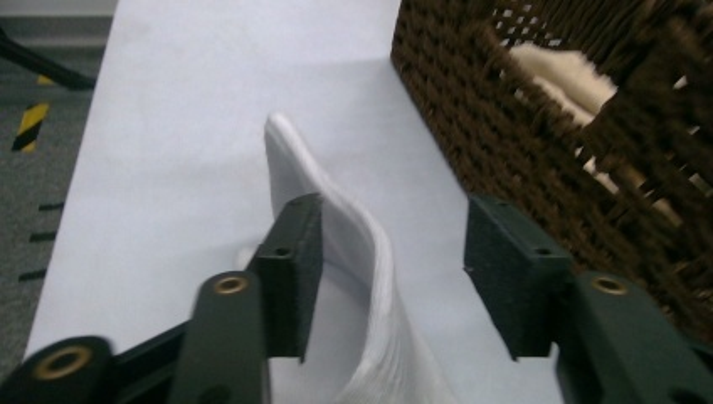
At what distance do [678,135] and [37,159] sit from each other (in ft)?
4.03

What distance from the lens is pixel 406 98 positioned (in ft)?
0.86

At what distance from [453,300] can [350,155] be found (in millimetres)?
101

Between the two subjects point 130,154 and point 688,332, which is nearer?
point 688,332

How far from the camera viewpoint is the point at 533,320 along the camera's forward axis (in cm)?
7.5

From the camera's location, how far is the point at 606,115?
0.13 meters

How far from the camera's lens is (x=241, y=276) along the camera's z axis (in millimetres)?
71

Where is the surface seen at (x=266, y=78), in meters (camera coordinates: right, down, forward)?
(-0.063, -0.086, 0.254)

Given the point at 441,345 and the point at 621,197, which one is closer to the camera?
the point at 621,197

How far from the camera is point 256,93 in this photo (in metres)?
0.24

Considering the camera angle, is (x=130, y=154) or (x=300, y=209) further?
(x=130, y=154)

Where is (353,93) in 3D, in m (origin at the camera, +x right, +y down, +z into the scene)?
(-0.002, -0.076, 0.257)

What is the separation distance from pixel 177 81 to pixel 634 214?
25.7 cm

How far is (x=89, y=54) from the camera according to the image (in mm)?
1193

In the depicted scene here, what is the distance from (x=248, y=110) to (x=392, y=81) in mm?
108

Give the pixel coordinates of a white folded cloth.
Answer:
(362, 253)

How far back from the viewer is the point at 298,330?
7.6 cm

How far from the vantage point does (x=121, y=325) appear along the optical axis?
0.485ft
